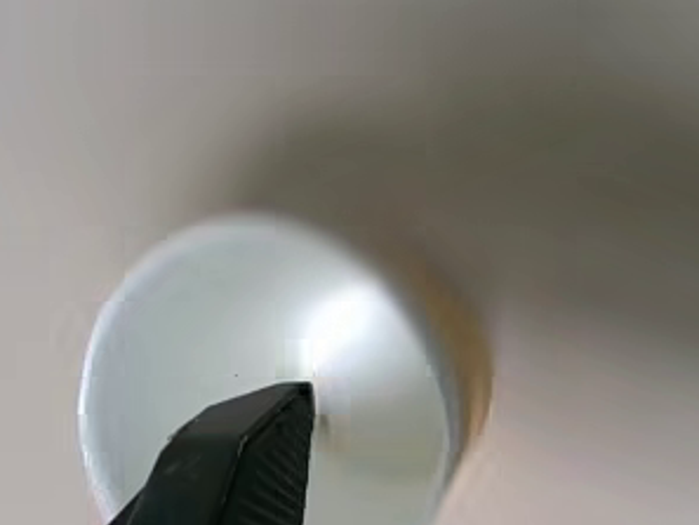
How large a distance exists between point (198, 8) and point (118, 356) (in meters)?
0.118

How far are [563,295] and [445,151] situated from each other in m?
0.049

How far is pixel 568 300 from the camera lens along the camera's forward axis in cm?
23.6

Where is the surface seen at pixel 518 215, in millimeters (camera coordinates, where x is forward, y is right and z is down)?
(241, 44, -12)

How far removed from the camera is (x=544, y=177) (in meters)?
0.238

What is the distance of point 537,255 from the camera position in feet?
0.785

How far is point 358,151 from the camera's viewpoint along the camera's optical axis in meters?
0.256

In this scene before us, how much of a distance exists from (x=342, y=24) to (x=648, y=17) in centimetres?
8.0

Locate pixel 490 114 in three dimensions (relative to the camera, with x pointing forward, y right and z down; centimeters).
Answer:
(24.3, 3.7, -3.8)

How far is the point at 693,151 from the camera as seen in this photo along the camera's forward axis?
224 millimetres

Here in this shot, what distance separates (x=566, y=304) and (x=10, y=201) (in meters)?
0.175

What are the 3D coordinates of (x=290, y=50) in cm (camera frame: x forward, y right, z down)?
(26.1, -1.5, -5.7)

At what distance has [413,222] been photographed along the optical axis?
25.1cm

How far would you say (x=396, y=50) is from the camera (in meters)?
0.251

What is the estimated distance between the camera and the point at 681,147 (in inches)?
8.88

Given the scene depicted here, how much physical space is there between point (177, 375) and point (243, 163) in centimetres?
8.6

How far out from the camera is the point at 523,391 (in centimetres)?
24.0
